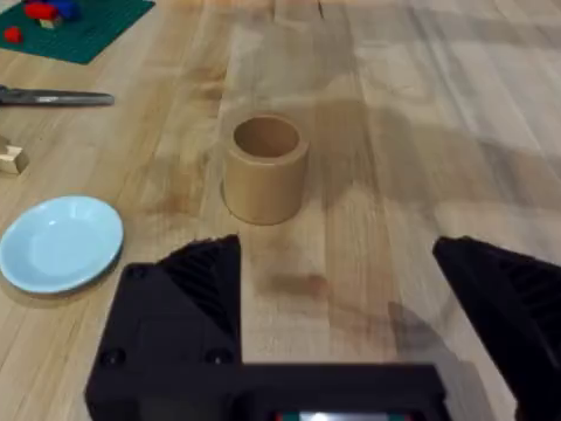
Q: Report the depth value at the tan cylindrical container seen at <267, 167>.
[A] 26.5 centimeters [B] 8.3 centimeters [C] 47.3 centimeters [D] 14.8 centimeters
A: [A] 26.5 centimeters
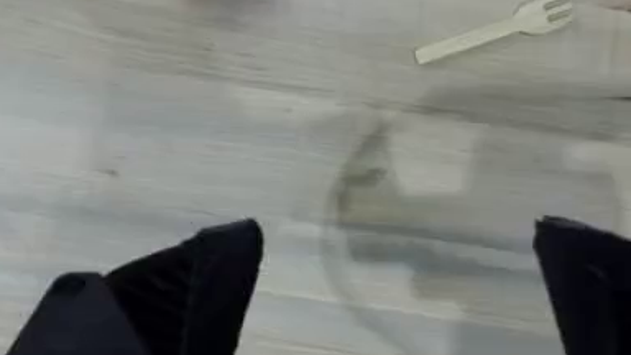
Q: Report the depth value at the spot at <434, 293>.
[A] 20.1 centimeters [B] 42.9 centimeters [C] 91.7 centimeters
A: [B] 42.9 centimeters
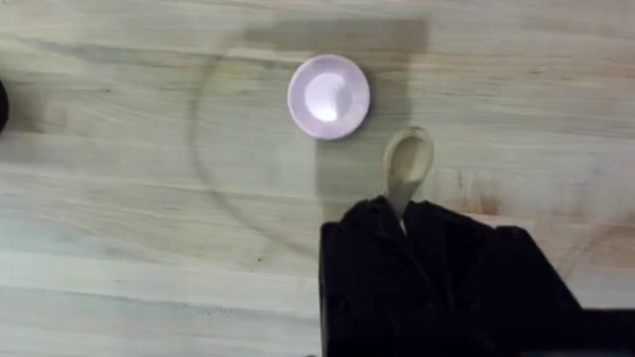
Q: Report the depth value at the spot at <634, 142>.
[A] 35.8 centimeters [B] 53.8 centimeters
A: [A] 35.8 centimeters
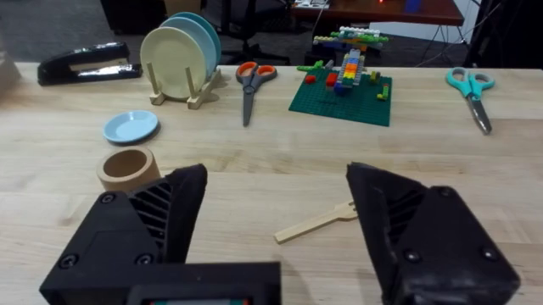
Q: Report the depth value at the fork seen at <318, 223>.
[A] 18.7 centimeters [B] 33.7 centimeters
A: [B] 33.7 centimeters
